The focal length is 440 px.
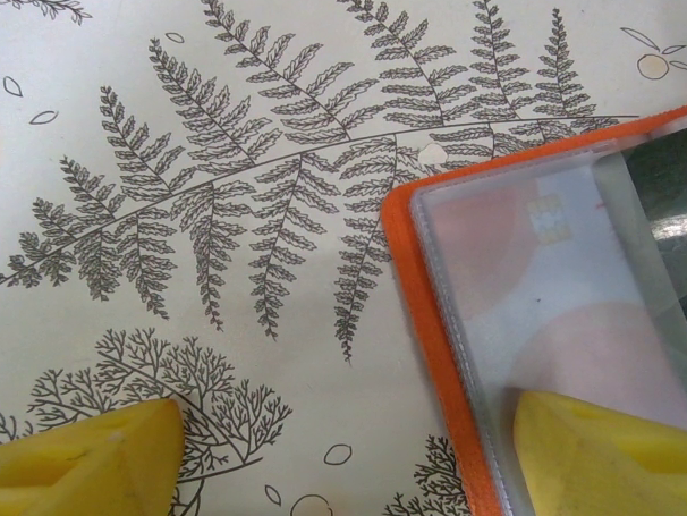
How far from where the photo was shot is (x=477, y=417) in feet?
0.323

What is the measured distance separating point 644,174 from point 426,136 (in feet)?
0.175

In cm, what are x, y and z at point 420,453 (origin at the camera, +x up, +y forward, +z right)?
(-4.4, 9.9, 1.7)

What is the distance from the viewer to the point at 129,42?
0.115 meters

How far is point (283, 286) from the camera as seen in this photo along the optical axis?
105 mm

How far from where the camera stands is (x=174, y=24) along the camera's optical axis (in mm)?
117

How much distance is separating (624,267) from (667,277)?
0.033 ft

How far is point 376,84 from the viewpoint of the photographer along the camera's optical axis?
0.380 ft

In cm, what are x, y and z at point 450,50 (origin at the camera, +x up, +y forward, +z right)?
(5.6, 11.9, 2.9)

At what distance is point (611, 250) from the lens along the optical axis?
0.104 meters

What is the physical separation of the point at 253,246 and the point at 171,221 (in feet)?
0.068

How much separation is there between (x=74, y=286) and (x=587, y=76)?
0.142m

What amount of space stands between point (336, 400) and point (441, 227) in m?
0.047

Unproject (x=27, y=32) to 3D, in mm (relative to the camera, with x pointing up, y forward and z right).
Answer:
(59, 114, -83)

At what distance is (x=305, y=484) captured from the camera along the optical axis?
97mm

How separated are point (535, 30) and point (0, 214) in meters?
0.147

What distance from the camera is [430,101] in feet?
0.379

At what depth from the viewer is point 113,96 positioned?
112 millimetres
